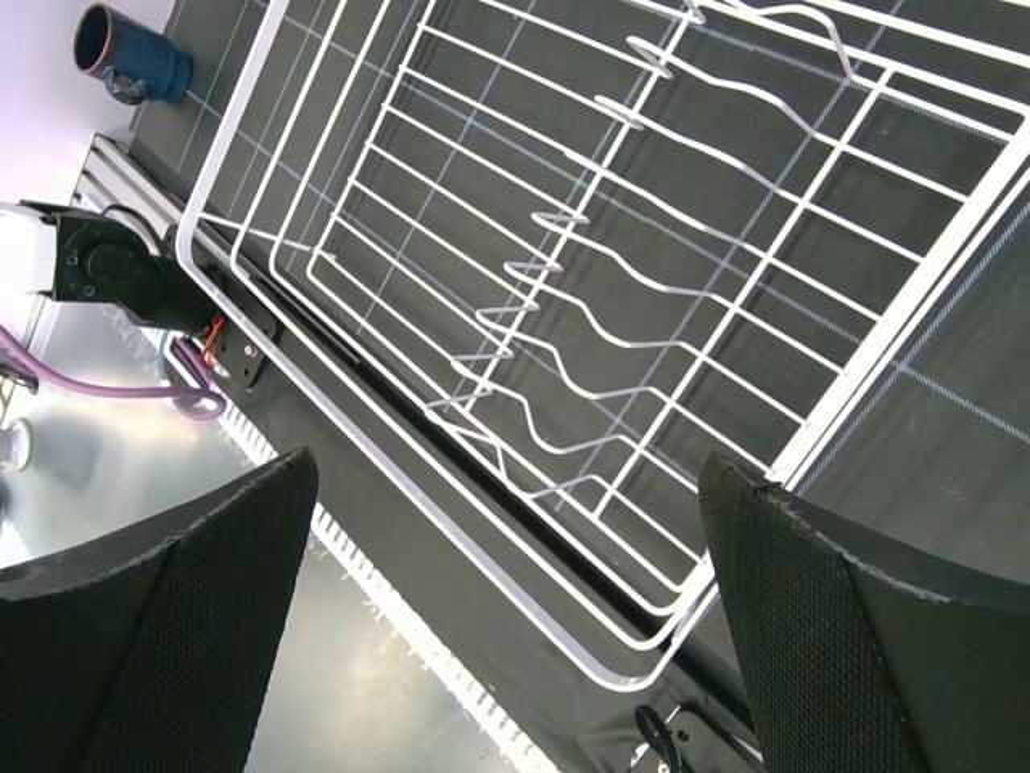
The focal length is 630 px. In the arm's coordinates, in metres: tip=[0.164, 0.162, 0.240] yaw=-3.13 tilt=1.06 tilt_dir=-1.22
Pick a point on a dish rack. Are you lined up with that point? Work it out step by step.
Dish rack: pixel (533, 306)
Going straight down, the gripper lands at: (724, 452)
Error right in the picture ≈ -0.117 m
Error up in the picture ≈ 0.092 m
Picture right, in the arm's axes = (cos(yaw), sin(yaw)) = (cos(-3.13), sin(-3.13)) = (-1.000, -0.012)
Picture up, in the arm's axes = (-sin(yaw), cos(yaw)) = (0.012, -1.000)
Move = error right × picture right + error up × picture up = -0.117 × (-1.000, -0.012) + 0.092 × (0.012, -1.000) = (0.118, -0.091) m
Goal = tip + move = (0.164, 0.162) + (0.118, -0.091) = (0.282, 0.071) m
Distance to move = √(0.118² + (-0.091)²) = 0.149 m
Lined up (within 0.02 m)? 0.149 ≥ 0.02, so no
